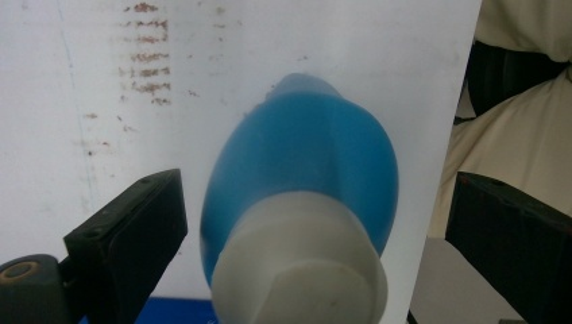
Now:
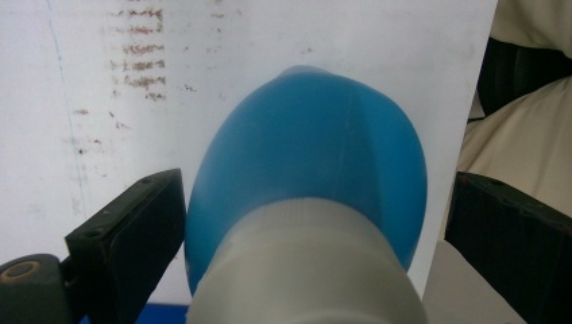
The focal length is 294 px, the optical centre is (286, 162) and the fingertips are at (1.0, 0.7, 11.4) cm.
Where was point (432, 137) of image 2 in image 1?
[420, 137]
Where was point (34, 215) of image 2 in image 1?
[45, 214]
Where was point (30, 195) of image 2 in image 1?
[41, 194]
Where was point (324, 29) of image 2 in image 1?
[319, 38]
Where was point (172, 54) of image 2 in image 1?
[176, 62]
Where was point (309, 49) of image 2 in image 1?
[305, 57]
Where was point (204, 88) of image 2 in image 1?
[207, 93]
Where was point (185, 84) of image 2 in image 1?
[189, 89]
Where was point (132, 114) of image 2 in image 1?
[139, 117]
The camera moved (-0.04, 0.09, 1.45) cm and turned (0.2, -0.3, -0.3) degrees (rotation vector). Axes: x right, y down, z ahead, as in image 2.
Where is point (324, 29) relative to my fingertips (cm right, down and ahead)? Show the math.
In image 1: (319, 38)
Lens distortion: small
Without the rotation = (319, 38) rotated by (-0.2, 0.3, 0.3) degrees = (321, 39)
Parallax in y = 39 - 29 = 10 px
Pixels from centre = 39 - 162 = -123 px
Depth = (focal length * move down - pixels from centre * move ahead) / parallax = (294 * 0.09 - (-123) * 1.45) / 10 = (26.46 - (-178.35)) / 10 = 204.81 / 10 = 20.5 cm
Right of the camera = (x - centre x) * depth / focal length = (324 - 286) * 20.5 / 294 = 2.6 cm
Down from the camera = (y - centre y) * depth / focal length = (29 - 162) * 20.5 / 294 = -9.3 cm
Offset = (right, down, depth) - fingertips = (2.6, -9.3, 20.5) - (1.0, 0.7, 11.4) = (1.6, -10.0, 9.1) cm
Between the fingers? no
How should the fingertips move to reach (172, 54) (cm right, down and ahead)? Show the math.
In image 1: (176, 62)
Lens distortion: small
Without the rotation = (176, 62) rotated by (-0.2, 0.3, 0.3) degrees = (178, 63)
Parallax in y = 63 - 54 = 9 px, too small to triangulate
Depth ≈ 20.8 cm
Right of the camera = (x - centre x) * depth / focal length = (172 - 286) * 20.8 / 294 = -8.1 cm
Down from the camera = (y - centre y) * depth / focal length = (54 - 162) * 20.8 / 294 = -7.6 cm
Offset = (right, down, depth) - fingertips = (-8.1, -7.6, 20.8) - (1.0, 0.7, 11.4) = (-9.1, -8.3, 9.4) cm
Between the fingers? no
